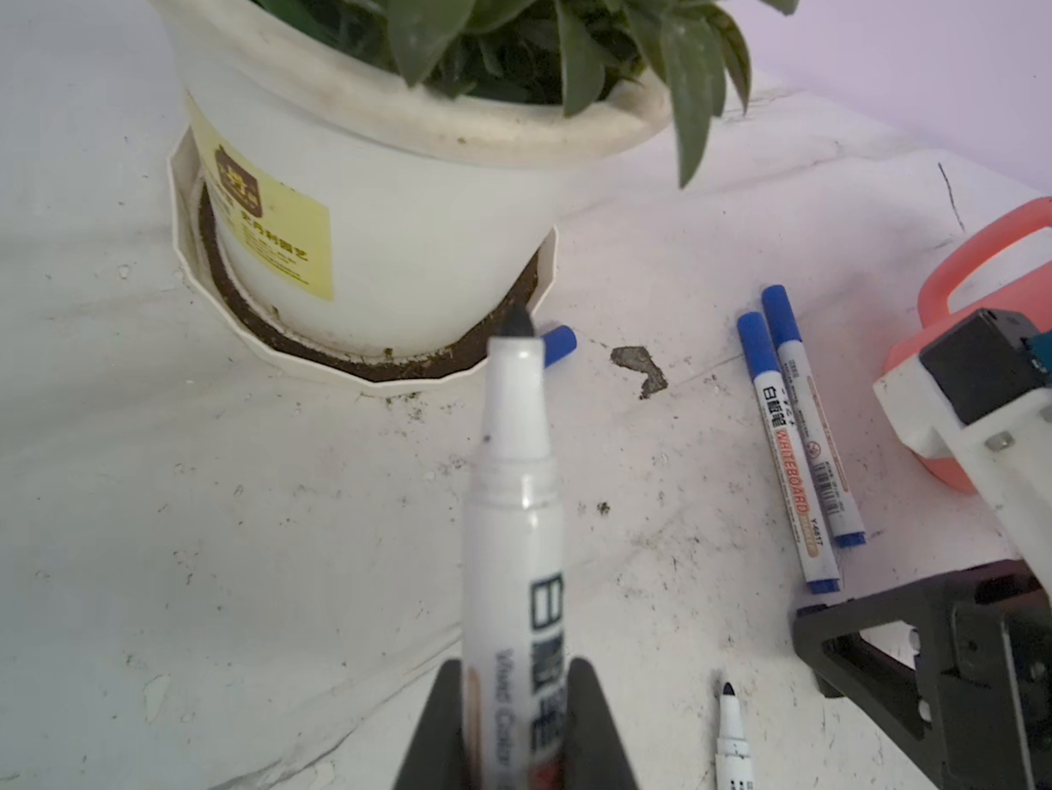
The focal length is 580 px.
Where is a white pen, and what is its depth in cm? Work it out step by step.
Position in the image: (514, 701)
Edge pixels: (463, 598), (562, 598)
Size in the image = 562 - 463 = 99 px
Physical size: about 1.2 cm
Distance = focal length * physical size / size in the image = 580 * 1.2 / 99 = 7.0 cm
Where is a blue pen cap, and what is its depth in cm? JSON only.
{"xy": [778, 311], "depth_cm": 33.0}
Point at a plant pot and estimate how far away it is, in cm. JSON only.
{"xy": [394, 196], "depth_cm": 15.0}
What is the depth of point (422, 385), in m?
0.234
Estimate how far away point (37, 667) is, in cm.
17.0
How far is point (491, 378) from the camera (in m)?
0.073
